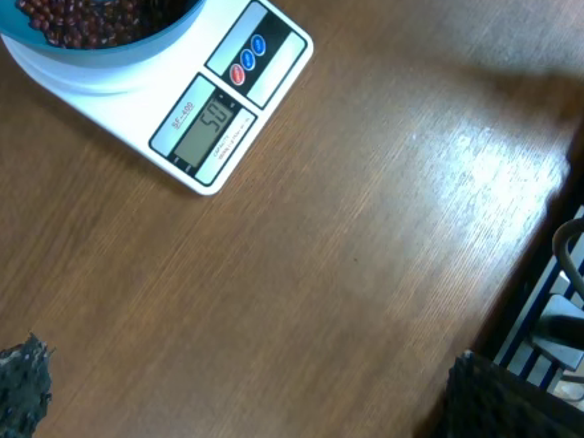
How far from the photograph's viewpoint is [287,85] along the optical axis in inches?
13.33

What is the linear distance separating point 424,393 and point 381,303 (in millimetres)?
84

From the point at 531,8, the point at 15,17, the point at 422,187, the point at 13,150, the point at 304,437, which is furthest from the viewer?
the point at 531,8

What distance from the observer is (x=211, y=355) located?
1.083 feet

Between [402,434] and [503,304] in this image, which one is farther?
[503,304]

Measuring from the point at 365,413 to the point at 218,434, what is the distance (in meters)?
0.120

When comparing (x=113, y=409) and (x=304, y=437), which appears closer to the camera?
(x=113, y=409)

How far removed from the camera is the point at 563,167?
0.408 meters

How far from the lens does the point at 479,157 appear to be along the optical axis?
15.33 inches

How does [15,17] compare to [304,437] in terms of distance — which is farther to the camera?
[304,437]

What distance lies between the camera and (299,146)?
0.354m

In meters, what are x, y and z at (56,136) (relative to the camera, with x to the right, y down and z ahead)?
(-0.179, -0.063, 0.312)

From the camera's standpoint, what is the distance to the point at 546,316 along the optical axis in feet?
1.212

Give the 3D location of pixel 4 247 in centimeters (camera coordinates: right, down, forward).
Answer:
(-21.2, 2.1, 30.0)

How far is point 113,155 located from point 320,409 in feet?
0.847

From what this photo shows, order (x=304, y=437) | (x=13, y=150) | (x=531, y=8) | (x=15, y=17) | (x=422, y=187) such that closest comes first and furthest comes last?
(x=15, y=17)
(x=13, y=150)
(x=304, y=437)
(x=422, y=187)
(x=531, y=8)

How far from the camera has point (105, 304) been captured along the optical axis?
31.4 centimetres

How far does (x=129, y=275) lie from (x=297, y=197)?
5.72 inches

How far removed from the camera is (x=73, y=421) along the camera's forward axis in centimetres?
30.5

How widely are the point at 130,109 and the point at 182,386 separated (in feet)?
0.694

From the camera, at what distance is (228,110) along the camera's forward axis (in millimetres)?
324

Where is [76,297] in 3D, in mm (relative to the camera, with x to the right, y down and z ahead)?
(-162, 59, 310)

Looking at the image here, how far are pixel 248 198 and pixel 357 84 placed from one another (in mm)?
134
